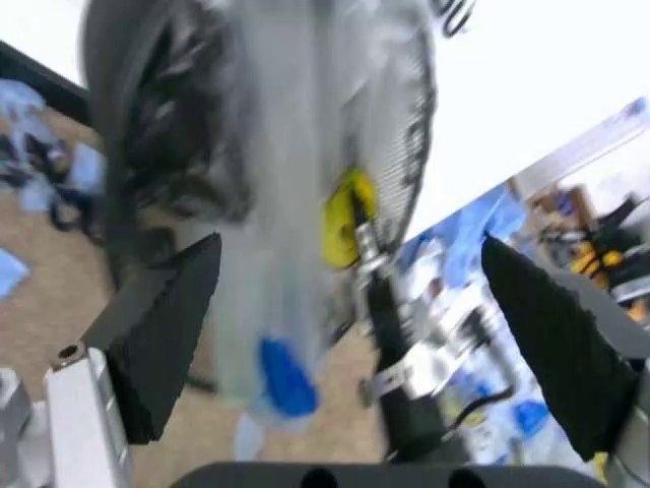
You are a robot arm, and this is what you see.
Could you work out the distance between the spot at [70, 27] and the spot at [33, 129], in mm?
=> It's about 118mm.
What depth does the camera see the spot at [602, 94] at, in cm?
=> Close to 55.2cm.
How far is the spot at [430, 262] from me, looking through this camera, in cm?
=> About 91.6cm from the camera.
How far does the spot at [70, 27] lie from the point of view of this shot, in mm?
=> Depth: 397mm.
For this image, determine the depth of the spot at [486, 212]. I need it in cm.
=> Depth: 94.9cm.
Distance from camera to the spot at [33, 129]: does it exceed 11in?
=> Yes.
